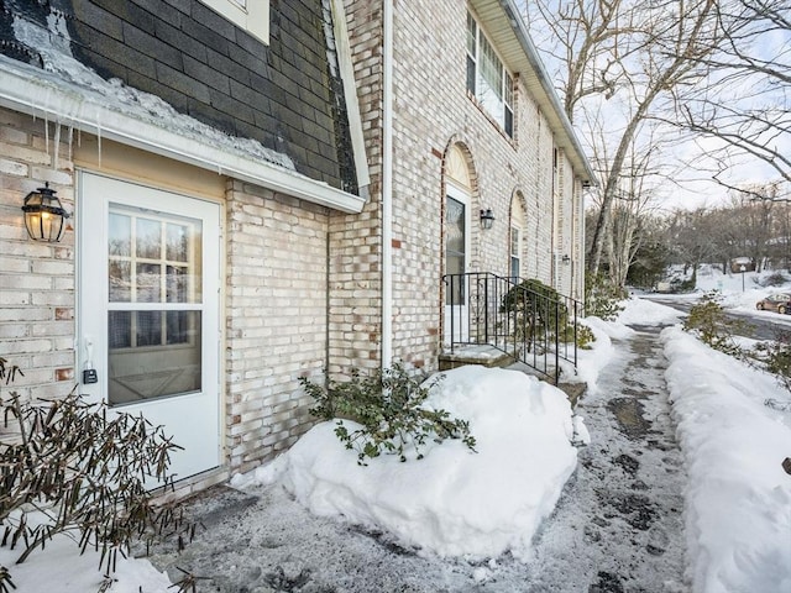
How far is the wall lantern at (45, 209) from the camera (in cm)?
222.9
